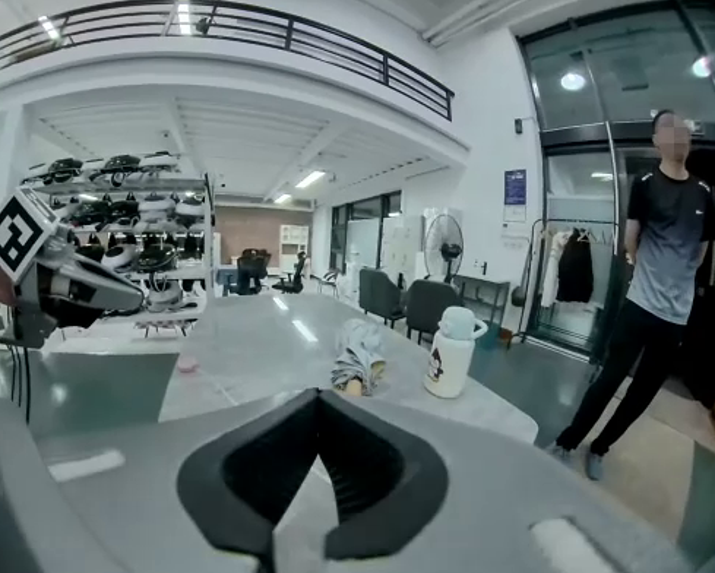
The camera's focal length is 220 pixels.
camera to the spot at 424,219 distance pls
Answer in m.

3.30

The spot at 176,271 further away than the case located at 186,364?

yep

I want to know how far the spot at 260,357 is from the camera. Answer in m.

0.52

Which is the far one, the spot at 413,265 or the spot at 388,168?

spot at 388,168

